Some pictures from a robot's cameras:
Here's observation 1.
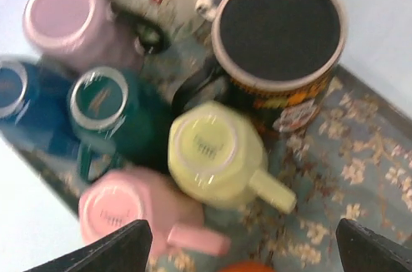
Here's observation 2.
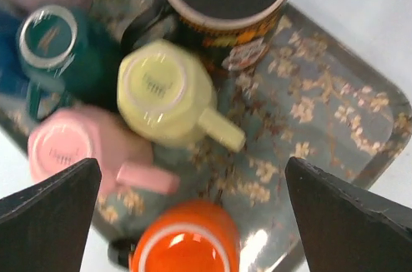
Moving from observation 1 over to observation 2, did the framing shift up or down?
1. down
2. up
1
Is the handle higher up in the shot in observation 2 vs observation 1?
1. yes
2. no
1
